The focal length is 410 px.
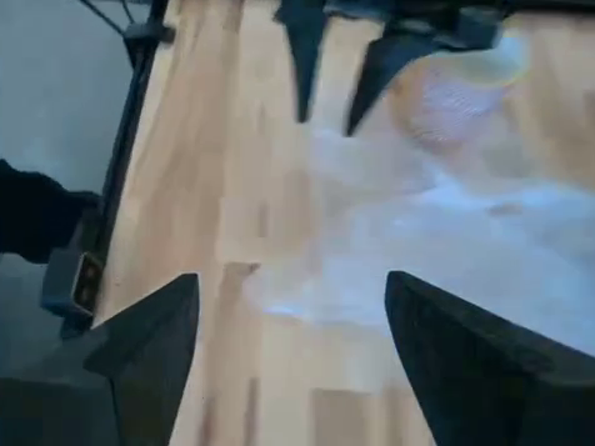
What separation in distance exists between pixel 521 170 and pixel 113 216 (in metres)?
0.407

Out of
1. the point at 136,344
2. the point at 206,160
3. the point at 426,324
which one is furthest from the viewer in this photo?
the point at 206,160

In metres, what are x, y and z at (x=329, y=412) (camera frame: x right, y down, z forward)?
(0.023, 0.143, 0.306)

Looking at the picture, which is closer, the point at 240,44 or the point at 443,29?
the point at 443,29

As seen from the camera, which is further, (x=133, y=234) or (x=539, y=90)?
(x=539, y=90)

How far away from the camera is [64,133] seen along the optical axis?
1.167m

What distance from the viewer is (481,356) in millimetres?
71

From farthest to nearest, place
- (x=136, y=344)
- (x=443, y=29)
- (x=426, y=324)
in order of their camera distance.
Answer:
(x=443, y=29) → (x=426, y=324) → (x=136, y=344)

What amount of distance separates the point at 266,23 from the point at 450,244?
336mm

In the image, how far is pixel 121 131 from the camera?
0.396 metres

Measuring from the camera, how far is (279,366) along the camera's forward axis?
0.316 metres

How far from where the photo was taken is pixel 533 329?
0.359m

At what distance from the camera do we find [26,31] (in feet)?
4.353

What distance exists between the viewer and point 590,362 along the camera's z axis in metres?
0.066

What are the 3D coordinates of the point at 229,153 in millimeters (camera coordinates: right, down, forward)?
(-69, -70, 404)

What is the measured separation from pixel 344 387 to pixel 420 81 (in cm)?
32.4

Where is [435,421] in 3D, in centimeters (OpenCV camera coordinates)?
(2.8, 4.1, 8.6)

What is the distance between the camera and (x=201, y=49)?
18.35 inches

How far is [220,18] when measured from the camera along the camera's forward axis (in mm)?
489

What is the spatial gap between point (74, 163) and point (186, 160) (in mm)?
916

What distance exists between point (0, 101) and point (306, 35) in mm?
1343

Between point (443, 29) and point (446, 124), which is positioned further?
point (446, 124)

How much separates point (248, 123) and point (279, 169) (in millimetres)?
66
